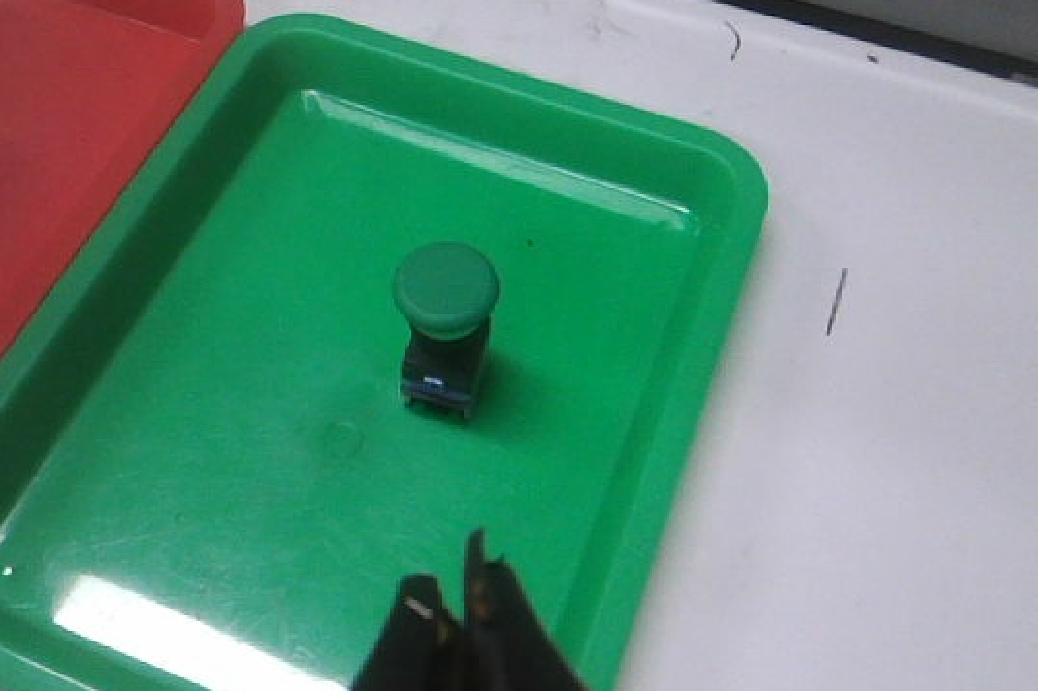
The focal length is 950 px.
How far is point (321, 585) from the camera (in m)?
0.360
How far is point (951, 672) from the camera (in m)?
0.349
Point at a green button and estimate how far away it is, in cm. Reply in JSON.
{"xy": [445, 286], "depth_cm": 33.6}
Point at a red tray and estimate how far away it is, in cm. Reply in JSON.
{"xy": [35, 63], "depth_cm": 48.7}
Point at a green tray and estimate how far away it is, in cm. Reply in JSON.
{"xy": [162, 532], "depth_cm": 37.0}
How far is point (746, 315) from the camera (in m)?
0.422
